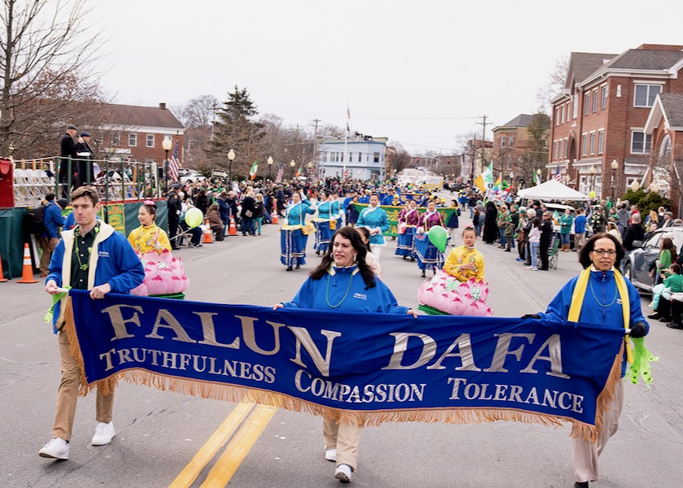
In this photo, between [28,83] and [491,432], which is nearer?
[491,432]

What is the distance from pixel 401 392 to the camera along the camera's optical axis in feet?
18.7

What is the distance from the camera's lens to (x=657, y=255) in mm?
16594

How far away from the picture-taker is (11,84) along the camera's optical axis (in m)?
22.5

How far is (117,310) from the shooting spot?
6086 mm

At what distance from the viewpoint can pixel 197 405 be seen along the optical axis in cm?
742

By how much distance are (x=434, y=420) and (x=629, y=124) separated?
5035 centimetres

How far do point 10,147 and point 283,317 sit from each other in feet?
69.4

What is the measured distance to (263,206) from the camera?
32719mm

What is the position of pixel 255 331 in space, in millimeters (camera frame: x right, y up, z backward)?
(-654, -667, -5883)

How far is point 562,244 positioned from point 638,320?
25.9m

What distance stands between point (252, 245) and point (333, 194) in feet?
13.3

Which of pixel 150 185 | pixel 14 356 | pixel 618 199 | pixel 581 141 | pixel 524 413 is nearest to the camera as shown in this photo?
pixel 524 413

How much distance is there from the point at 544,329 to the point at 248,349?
222 cm

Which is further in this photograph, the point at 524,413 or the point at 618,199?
the point at 618,199

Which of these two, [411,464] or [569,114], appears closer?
[411,464]

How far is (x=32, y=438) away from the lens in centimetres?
618

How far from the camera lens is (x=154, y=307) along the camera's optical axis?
607 centimetres

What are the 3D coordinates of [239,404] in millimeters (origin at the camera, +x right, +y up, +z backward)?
(-995, -1566, -7520)

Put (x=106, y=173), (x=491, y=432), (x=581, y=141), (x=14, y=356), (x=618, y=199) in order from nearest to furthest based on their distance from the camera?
(x=491, y=432), (x=14, y=356), (x=106, y=173), (x=618, y=199), (x=581, y=141)

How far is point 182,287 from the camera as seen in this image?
1109cm

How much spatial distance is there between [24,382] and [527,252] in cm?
1888

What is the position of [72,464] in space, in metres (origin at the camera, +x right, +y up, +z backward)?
(-1.96, -1.61, -5.62)
